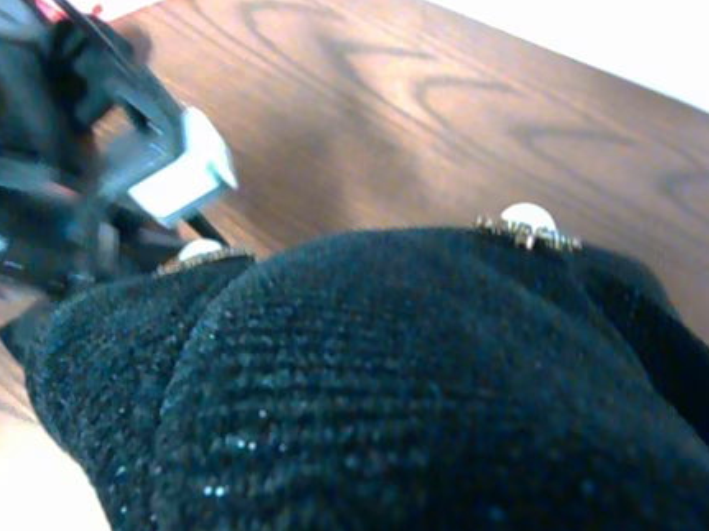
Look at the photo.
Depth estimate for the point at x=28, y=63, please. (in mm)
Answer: The point at x=28, y=63 sits about 207 millimetres away.
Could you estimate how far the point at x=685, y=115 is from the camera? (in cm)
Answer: About 50 centimetres from the camera.
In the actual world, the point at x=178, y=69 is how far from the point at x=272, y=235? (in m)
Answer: Around 0.21 metres.
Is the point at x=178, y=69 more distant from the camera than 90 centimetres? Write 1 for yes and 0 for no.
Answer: 0
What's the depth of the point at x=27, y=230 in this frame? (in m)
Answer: It's roughly 0.24 metres from the lens.
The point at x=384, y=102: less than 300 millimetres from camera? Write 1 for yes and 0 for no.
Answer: 0
